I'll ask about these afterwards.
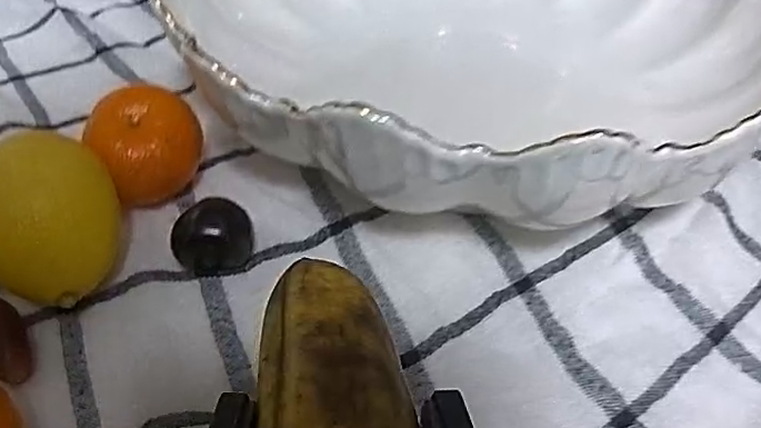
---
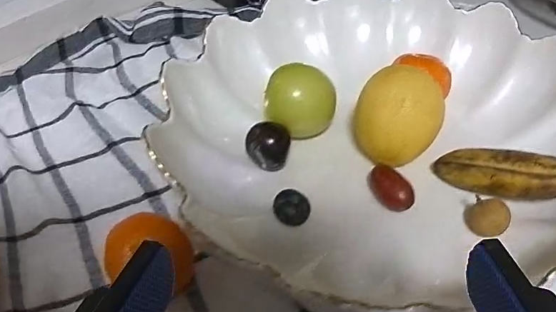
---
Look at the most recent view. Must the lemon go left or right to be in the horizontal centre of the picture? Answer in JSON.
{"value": "left"}
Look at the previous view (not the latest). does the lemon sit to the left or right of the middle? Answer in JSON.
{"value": "left"}
